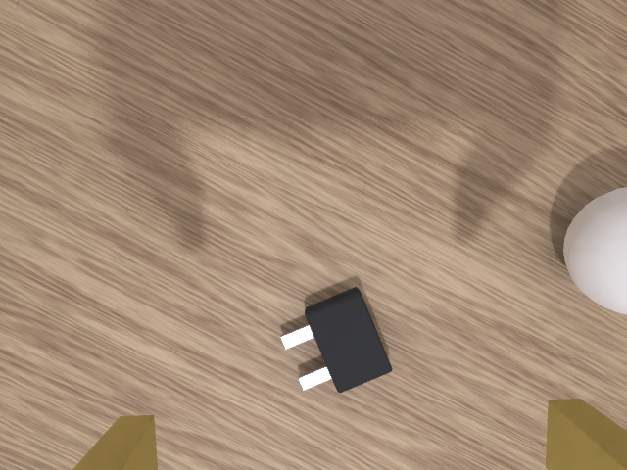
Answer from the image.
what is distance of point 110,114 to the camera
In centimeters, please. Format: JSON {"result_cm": 20.9}
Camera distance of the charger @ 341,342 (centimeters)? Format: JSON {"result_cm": 20.7}
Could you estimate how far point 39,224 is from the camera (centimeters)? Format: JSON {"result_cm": 21.2}
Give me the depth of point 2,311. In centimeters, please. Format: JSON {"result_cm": 21.4}
